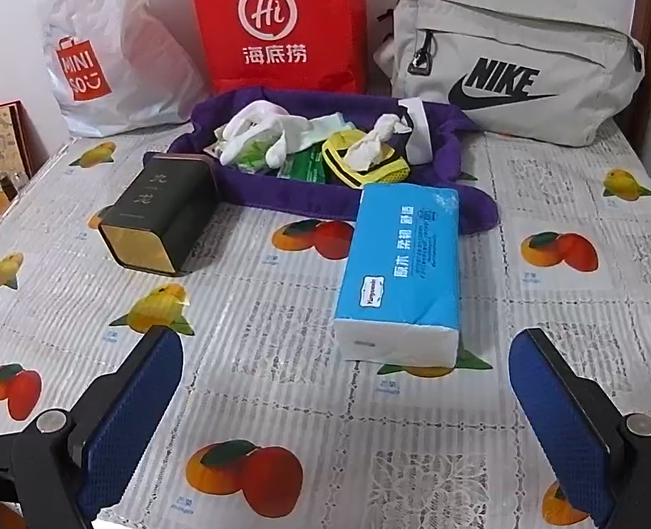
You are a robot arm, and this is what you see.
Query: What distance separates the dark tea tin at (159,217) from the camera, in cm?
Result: 38.7
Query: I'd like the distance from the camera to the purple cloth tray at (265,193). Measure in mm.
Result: 462
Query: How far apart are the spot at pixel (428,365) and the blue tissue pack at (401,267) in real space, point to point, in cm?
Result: 7.9
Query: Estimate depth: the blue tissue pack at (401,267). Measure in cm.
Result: 32.3
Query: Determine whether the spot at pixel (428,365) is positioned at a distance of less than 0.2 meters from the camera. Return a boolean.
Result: false
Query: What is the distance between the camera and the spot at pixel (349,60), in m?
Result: 0.552
